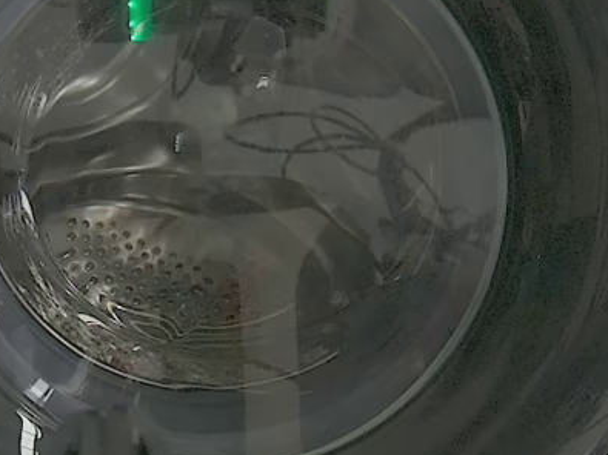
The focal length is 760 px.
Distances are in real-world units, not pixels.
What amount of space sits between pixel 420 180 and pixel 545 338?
9.2 cm

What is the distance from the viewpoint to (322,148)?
1.249ft

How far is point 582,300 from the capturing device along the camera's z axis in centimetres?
36.6

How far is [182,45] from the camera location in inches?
14.15

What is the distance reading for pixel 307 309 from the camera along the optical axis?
0.404 metres

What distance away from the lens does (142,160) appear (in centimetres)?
37.8

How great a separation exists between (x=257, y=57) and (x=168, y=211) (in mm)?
88

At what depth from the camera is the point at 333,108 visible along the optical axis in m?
0.374

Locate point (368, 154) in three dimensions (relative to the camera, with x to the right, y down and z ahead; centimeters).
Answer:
(2.9, -3.4, 38.1)

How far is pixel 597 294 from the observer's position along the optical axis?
0.361m

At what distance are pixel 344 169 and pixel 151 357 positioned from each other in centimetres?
14.4

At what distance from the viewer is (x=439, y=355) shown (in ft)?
1.292

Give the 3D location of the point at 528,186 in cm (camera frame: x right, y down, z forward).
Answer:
(9.6, -1.6, 36.6)

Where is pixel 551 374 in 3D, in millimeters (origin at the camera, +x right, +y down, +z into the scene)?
(112, 70, 378)

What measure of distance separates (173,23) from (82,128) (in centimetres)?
6.7

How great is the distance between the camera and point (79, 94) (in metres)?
0.360
